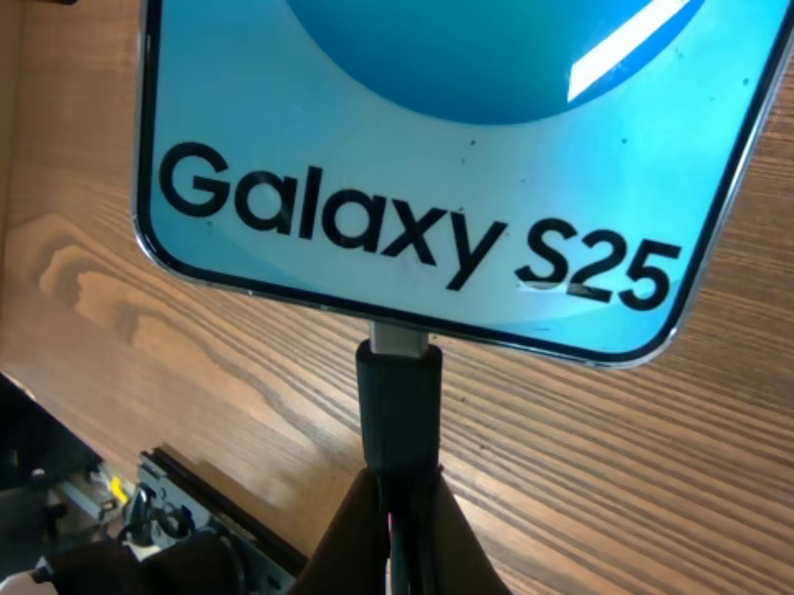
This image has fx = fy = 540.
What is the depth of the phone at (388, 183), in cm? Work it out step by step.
Actual size: about 7.6 cm
Opposite edges: (136, 183), (738, 183)
Size in pixels = 738 - 136 = 602 px
Distance from the camera = focal length * actual size / size in pixels = 540 * 7.6 / 602 = 6.8 cm
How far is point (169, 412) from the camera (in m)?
0.510
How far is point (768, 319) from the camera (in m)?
0.243
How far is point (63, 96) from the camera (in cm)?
61.1
